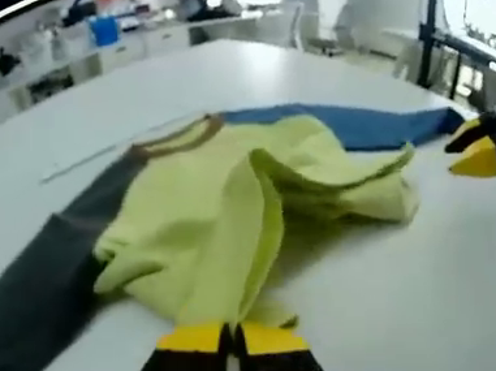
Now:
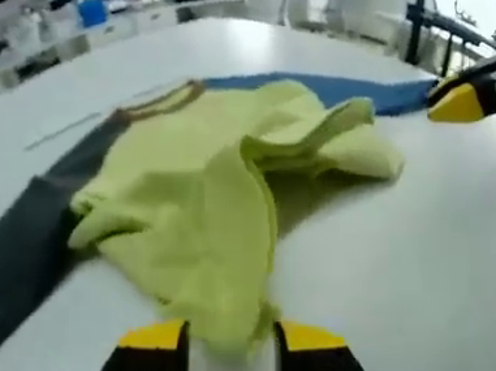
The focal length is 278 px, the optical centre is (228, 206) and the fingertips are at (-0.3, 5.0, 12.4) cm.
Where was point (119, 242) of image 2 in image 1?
[145, 283]
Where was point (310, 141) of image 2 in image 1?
[332, 188]
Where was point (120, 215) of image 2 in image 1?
[143, 260]
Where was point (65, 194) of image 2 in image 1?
[86, 237]
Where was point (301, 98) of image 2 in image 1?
[318, 136]
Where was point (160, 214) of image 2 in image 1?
[182, 256]
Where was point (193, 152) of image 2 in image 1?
[211, 195]
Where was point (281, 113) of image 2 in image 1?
[298, 154]
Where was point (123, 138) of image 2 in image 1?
[140, 177]
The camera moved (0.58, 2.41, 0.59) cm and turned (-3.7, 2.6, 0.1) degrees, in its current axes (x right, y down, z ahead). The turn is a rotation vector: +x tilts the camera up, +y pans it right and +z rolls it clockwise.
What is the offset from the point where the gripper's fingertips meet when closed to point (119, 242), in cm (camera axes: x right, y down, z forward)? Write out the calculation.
In image 1: (145, 283)
Lens distortion: too large to triangulate
Estimated depth ≈ 17.9 cm
Right of the camera ≈ -7.5 cm
Down from the camera ≈ 2.5 cm
Offset = (right, down, depth) − fingertips = (-7.5, 2.5, 17.9) − (-0.3, 5.0, 12.4) = (-7.2, -2.5, 5.5) cm
Between the fingers? no
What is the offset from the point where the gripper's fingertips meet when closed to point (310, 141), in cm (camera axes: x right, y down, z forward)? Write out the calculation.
In image 1: (332, 188)
Lens distortion: too large to triangulate
Estimated depth ≈ 19.4 cm
Right of the camera ≈ 6.0 cm
Down from the camera ≈ -4.8 cm
Offset = (right, down, depth) − fingertips = (6.0, -4.8, 19.4) − (-0.3, 5.0, 12.4) = (6.3, -9.8, 7.0) cm
Between the fingers? no
